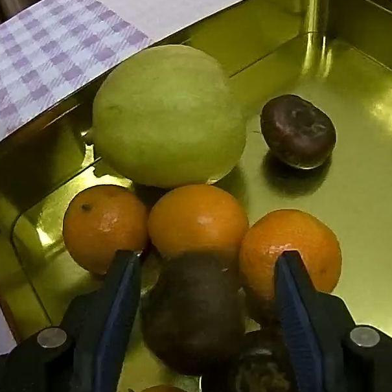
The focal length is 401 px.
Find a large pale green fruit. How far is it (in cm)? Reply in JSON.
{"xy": [170, 115], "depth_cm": 14.7}
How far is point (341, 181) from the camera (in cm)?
18.6
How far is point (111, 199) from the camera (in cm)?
15.9
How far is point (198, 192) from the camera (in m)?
0.156
